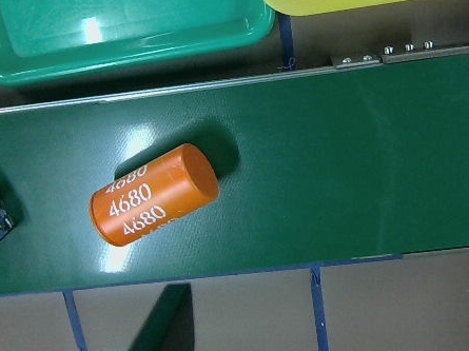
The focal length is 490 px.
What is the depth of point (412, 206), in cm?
37.3
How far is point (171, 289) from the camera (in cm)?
14.0
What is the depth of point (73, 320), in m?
0.489
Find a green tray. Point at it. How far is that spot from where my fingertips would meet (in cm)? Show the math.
Where the fingertips would meet: at (338, 291), depth ~ 16.0 cm
Green tray: at (365, 161), depth ~ 36.6 cm
Forward = object depth - fingertip depth = 36.6 - 16.0 = 20.6 cm
Right of the fingertips ~ 3.5 cm
Down from the fingertips ~ -2.3 cm
Distance = sqrt(forward**2 + right**2 + down**2) = sqrt(20.6**2 + 3.5**2 + (-2.3)**2) = 21.0 cm
